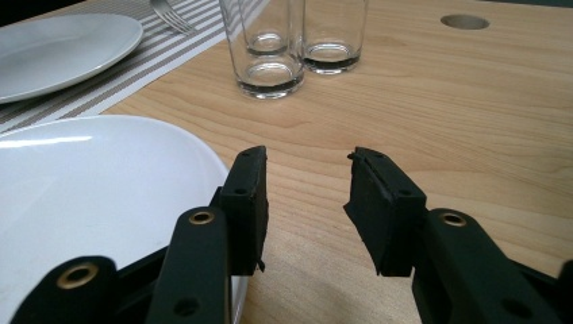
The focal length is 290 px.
pixel (93, 197) range from camera (metres): 0.163
pixel (191, 12) range from camera (metres): 0.400
pixel (433, 196) range from camera (metres): 0.155
pixel (102, 143) range from camera (metres): 0.178
pixel (568, 135) range from camera (metres): 0.184
pixel (229, 16) range from camera (metres): 0.195
pixel (502, 186) z-depth (metres): 0.157
true distance pixel (568, 135) to pixel (102, 143) (metres): 0.290
